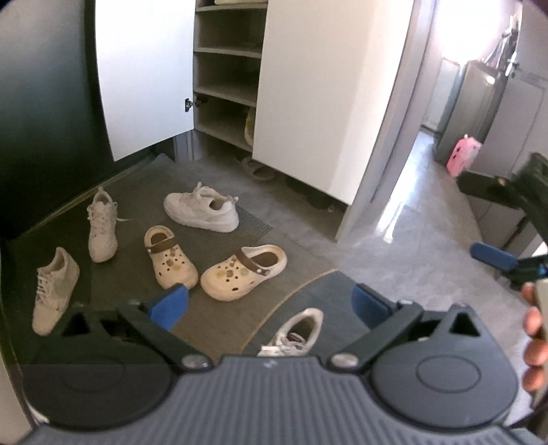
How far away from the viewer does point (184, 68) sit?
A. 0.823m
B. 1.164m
A
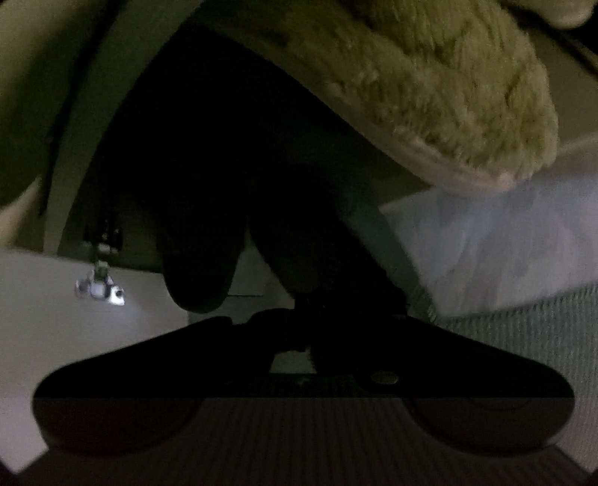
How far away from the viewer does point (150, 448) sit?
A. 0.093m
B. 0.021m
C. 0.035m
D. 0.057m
C
